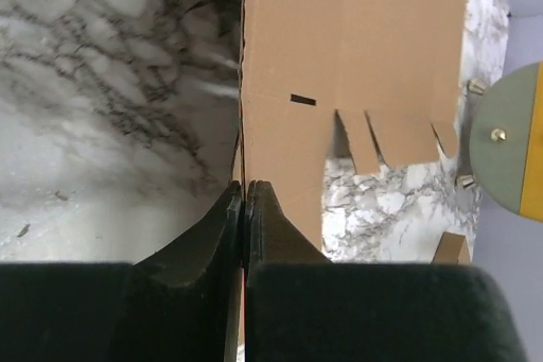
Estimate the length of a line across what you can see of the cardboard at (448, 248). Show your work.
Real size ≈ 4.4 cm
Edges: (438, 248), (467, 249)
Size in pixels = √((467 - 438)² + (249 - 248)²) = 29 px
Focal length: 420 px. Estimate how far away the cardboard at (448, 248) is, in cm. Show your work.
Depth = focal length × real size / size in pixels = 420 × 4.4 / 29 = 63.7 cm
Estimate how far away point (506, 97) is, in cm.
60.5
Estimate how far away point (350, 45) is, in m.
0.349
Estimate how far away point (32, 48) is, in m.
0.170
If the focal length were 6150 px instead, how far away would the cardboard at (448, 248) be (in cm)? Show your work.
Depth = focal length × real size / size in pixels = 6150 × 4.4 / 29 = 933.1 cm
